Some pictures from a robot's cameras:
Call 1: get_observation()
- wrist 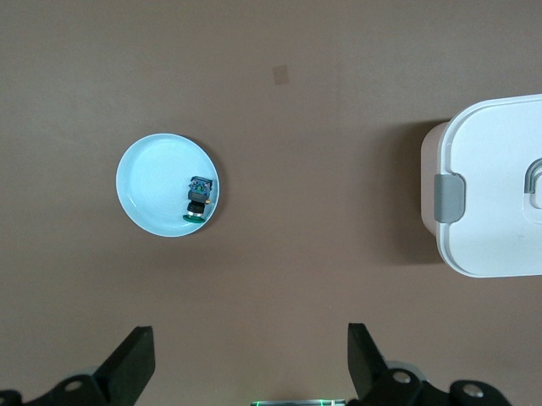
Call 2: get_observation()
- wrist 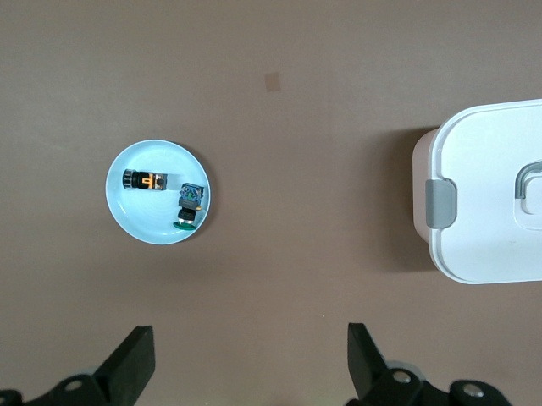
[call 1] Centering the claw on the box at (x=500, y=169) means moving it 292mm right and 87mm up.
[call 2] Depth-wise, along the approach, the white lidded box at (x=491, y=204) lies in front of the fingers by 253mm.
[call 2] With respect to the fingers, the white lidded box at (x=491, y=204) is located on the right.
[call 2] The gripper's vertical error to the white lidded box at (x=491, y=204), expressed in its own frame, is 43mm up.
